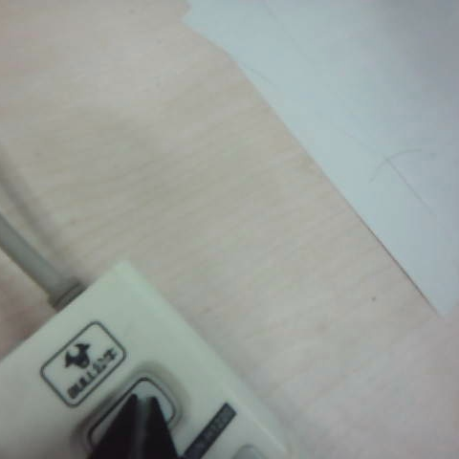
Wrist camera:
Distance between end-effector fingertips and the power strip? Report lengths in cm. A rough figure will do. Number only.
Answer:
2
